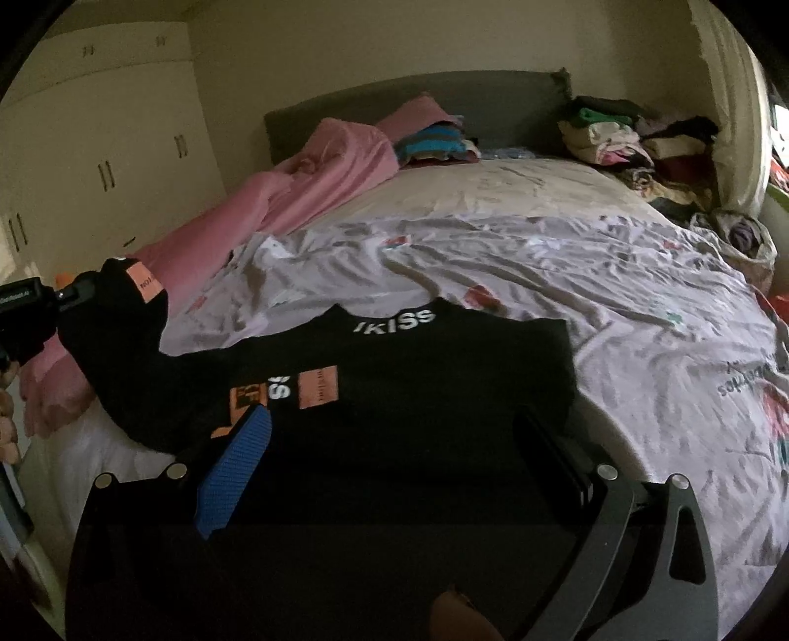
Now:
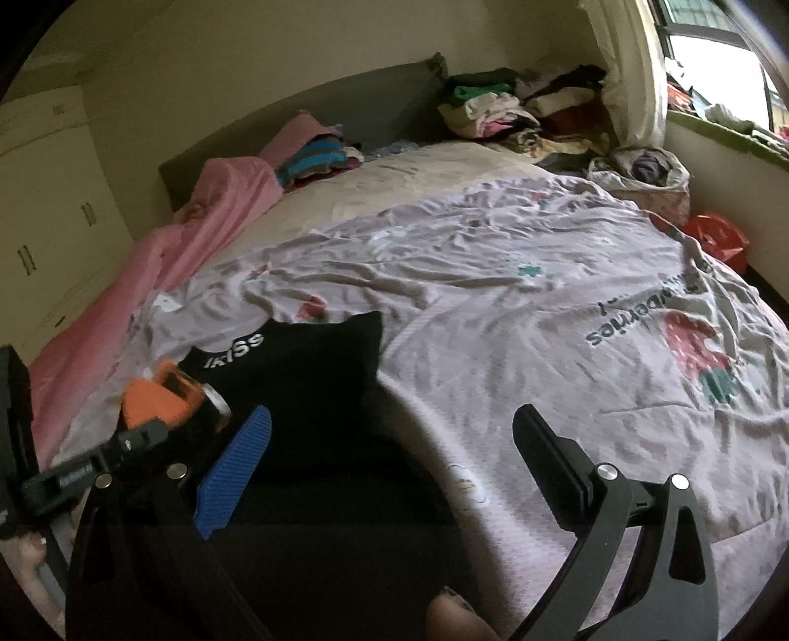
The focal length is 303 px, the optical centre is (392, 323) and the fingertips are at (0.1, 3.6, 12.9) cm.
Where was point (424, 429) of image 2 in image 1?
[621, 441]
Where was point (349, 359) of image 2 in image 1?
[549, 362]
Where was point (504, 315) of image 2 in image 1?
[664, 353]
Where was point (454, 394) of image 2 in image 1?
[634, 414]
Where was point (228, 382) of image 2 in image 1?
[391, 354]
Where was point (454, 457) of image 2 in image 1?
[646, 469]
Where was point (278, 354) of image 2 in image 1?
[452, 337]
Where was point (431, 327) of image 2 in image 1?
[608, 348]
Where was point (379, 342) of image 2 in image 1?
[570, 351]
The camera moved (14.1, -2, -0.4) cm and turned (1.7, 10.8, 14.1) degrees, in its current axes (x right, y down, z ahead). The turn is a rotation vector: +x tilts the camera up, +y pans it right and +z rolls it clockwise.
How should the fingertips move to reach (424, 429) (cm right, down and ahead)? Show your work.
Match in image 1: (621, 441)
Lens distortion: too large to triangulate
Depth by eye ≈ 20.3 cm
Right of the camera ≈ 2.2 cm
Down from the camera ≈ 7.5 cm
Offset = (right, down, depth) - fingertips = (2.2, 7.5, 20.3) - (0.1, 3.6, 12.9) = (2.1, 3.9, 7.4) cm
Between the fingers? no
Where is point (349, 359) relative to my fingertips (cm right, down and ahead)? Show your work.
Match in image 1: (549, 362)
Lens distortion: too large to triangulate
Depth by eye ≈ 27.6 cm
Right of the camera = (x - centre x) × depth / focal length = (349 - 392) × 27.6 / 303 = -3.9 cm
Down from the camera = (y - centre y) × depth / focal length = (359 - 323) × 27.6 / 303 = 3.3 cm
Offset = (right, down, depth) - fingertips = (-3.9, 3.3, 27.6) - (0.1, 3.6, 12.9) = (-4.0, -0.3, 14.7) cm
Between the fingers? no
